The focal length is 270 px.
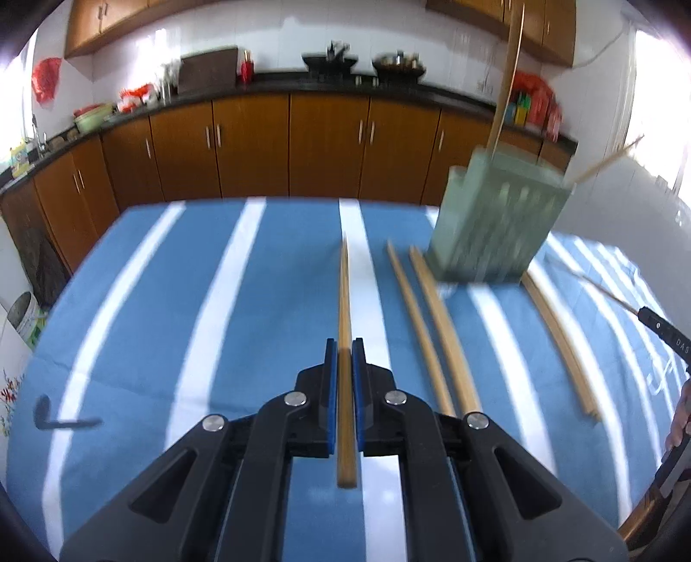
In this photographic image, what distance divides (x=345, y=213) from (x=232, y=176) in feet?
3.854

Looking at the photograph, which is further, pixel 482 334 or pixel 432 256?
pixel 432 256

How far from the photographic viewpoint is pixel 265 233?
0.306 metres

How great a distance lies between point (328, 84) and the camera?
3.410 ft

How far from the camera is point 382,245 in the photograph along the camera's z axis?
1.014ft

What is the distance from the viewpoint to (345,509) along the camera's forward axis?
0.117m

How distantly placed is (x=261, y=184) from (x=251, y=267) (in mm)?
1223

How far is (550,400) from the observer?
0.564ft

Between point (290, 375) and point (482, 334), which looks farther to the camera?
point (482, 334)

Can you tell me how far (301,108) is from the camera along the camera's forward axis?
1058mm

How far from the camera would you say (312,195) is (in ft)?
4.607

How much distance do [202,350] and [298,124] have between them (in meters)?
1.245

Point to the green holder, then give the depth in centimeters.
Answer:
[497,221], 21.7 centimeters

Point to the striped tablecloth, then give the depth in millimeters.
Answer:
(182, 311), 209 millimeters

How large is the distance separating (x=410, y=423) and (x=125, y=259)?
355mm

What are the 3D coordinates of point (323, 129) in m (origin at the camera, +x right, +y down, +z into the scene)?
(-0.105, -0.752, 1.151)

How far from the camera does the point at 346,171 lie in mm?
1331

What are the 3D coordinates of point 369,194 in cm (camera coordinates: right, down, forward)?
(13.9, -49.6, 144.4)

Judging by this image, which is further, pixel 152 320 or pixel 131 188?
pixel 131 188
